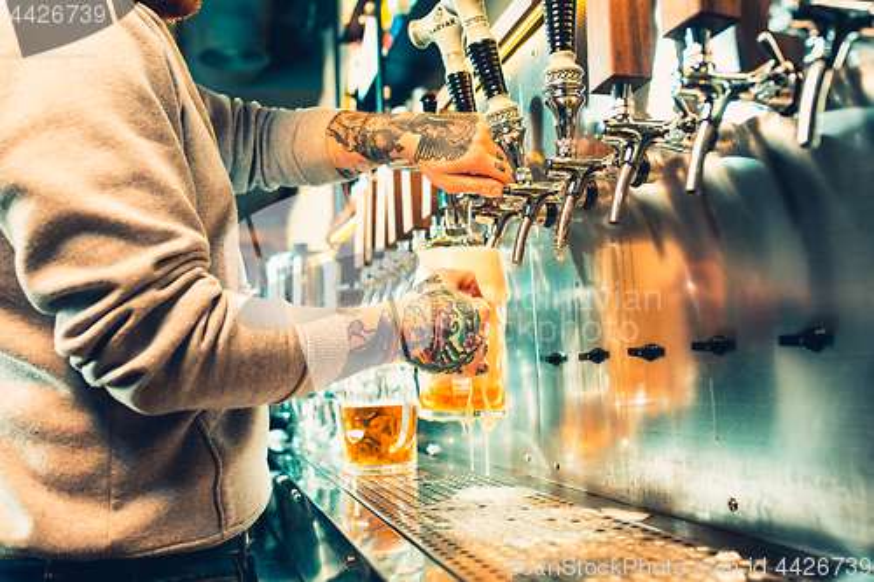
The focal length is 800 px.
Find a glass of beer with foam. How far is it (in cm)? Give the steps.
Pixel: (495, 378)
Edges: (467, 420), (474, 247)
Size in pixels = √((474 - 467)² + (420 - 247)²) = 173 px
Physical size ≈ 17.0 cm
Depth = focal length × physical size / size in pixels = 800 × 17.0 / 173 = 78.6 cm
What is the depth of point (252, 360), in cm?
56.1
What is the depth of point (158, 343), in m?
0.525
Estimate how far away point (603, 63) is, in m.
0.713
